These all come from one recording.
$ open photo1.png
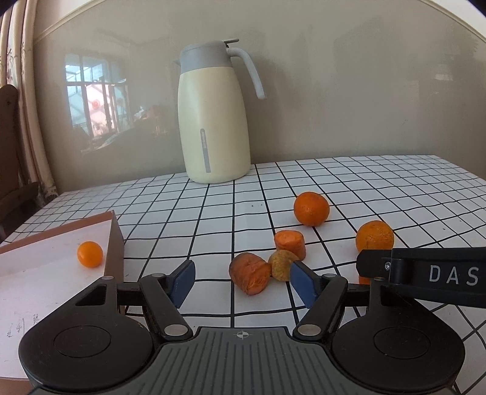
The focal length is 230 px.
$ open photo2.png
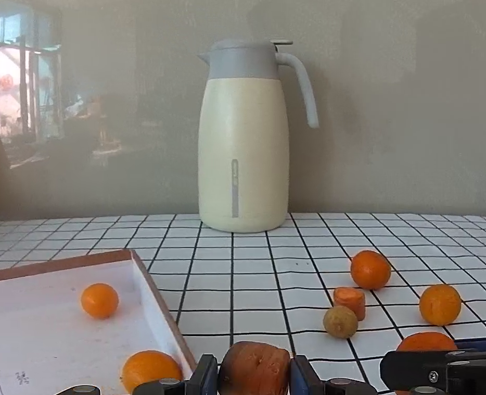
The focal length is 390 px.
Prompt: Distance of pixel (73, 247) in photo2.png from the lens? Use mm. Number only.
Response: 497

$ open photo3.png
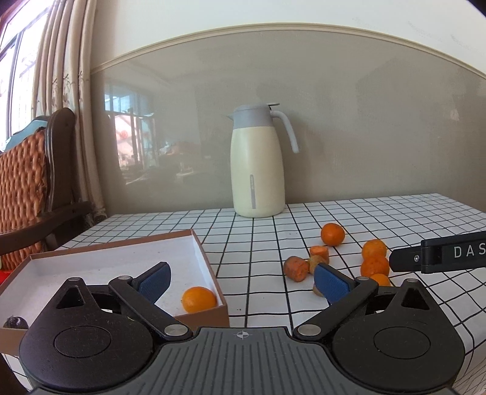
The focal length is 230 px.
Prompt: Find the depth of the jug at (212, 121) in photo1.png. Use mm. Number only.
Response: 371

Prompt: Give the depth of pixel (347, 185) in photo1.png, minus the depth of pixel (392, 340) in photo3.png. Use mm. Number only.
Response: 310

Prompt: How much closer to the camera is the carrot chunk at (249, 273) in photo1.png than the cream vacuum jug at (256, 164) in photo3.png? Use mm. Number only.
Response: 344

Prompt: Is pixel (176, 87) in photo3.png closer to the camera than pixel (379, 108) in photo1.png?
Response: no

